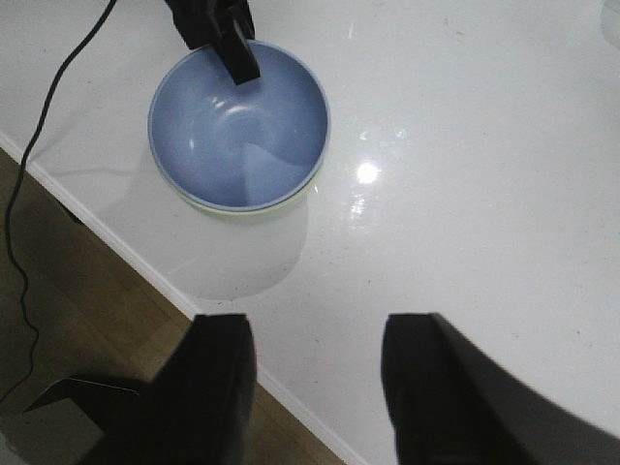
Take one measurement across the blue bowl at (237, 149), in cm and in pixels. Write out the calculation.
Actual size ≈ 13.4 cm
Edge pixels: (149, 139), (328, 116)
Size in pixels = sqrt((328 - 149)^2 + (139 - 116)^2) = 180 px
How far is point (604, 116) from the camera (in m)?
0.475
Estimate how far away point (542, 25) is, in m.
0.528
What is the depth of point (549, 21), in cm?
53.1
